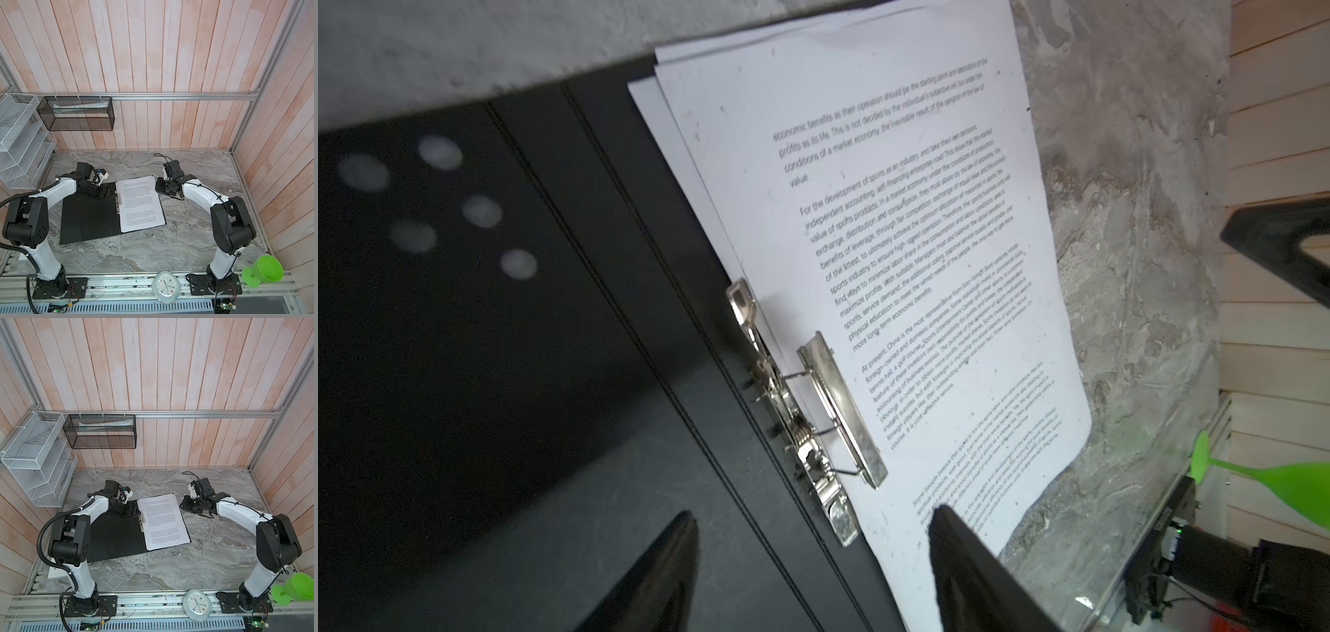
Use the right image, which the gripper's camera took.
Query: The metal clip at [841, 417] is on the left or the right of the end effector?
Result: Right.
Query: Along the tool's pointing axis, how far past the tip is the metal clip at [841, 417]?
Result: 4.7 cm.
